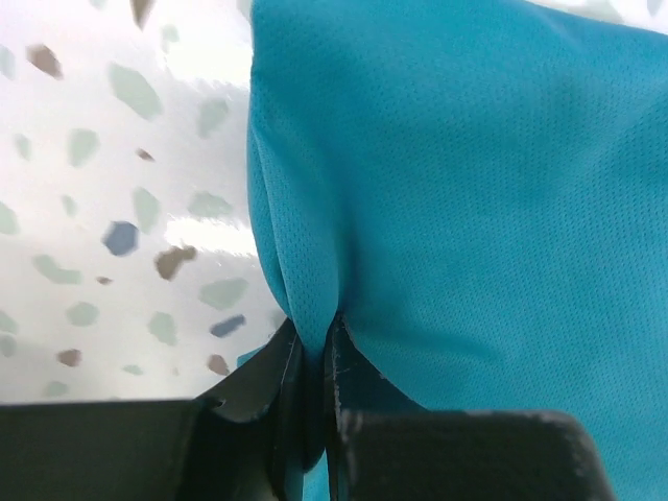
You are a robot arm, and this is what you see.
Input: Tell me if the spot at (546, 305) is nearer to the camera than 0.31 metres.
Output: yep
Input: Give me the range from the camera to the spot at (431, 153). In meters, please.
Output: Measured from the camera, the spot at (431, 153) is 0.131 metres away.
Input: Tell me the distance from the viewpoint to the spot at (529, 234). In meters, please.
Output: The depth of the spot at (529, 234) is 0.139 metres.
Input: Compare the spot at (340, 192) with the spot at (615, 406): which one is closer to the camera?
Output: Of the spot at (340, 192) and the spot at (615, 406), the lower depth value goes to the spot at (340, 192).
Input: At what distance from the camera does the spot at (240, 259) appear in meters?
Output: Judging by eye, the spot at (240, 259) is 0.158 metres from the camera.
Input: What depth would a depth sensor at the camera report for the spot at (108, 443) in meters?
Output: Seen from the camera, the spot at (108, 443) lies at a depth of 0.031 metres.
